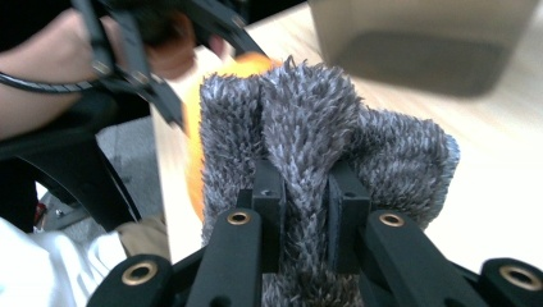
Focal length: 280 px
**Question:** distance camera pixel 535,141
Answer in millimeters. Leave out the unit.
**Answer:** 235

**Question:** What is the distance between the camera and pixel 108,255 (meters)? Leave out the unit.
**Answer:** 0.344

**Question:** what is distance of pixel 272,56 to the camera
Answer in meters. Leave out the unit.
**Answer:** 0.444

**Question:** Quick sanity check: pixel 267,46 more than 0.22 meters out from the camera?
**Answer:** Yep

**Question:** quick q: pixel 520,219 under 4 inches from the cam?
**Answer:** Nope

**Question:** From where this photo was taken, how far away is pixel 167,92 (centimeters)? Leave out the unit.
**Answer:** 15.8

